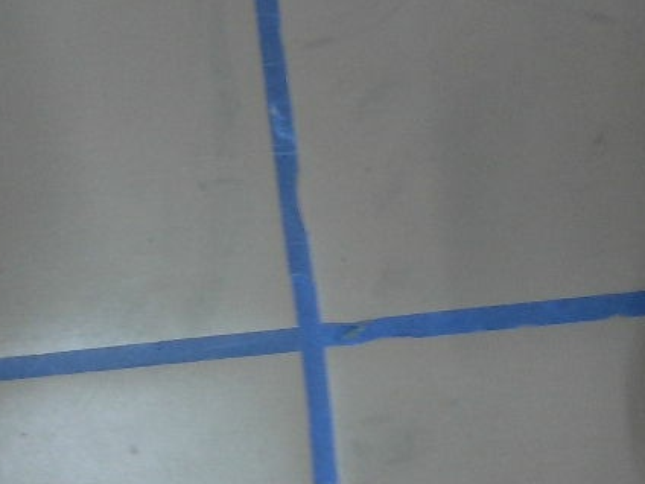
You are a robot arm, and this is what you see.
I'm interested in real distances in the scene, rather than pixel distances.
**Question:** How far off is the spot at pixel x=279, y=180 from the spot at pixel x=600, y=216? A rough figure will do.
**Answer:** 13 centimetres

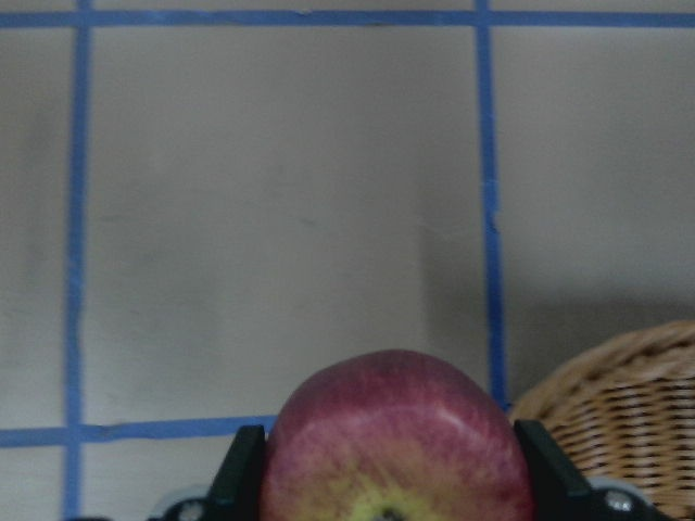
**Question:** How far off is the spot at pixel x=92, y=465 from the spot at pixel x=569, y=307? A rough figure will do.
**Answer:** 29 centimetres

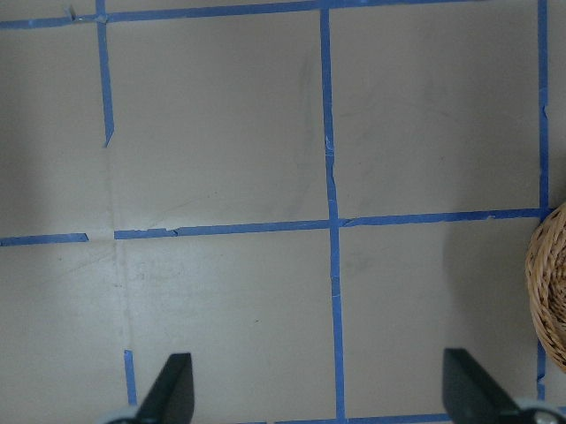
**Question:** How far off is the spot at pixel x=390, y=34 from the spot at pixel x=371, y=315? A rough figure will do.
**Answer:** 31 centimetres

